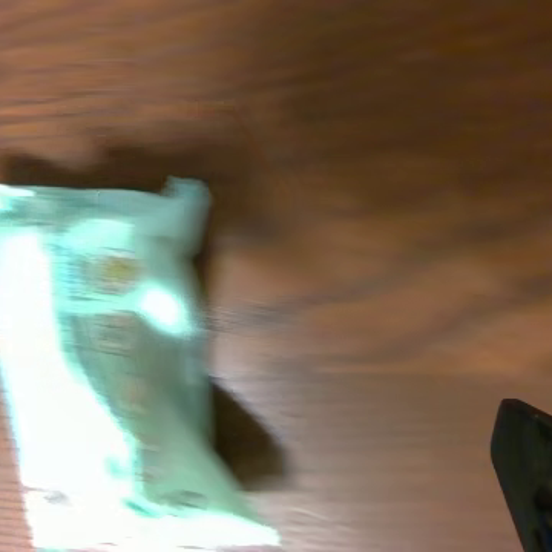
Q1. What's the planar correction from the current tool axis to the packet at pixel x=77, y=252? Answer in a sentence.
A1. The move is 46 millimetres to the left and 14 millimetres up.

Q2. How much more must the gripper move forward for its fingers to be level with the packet? Tell me briefly.
A2. Approximately 68 millimetres.

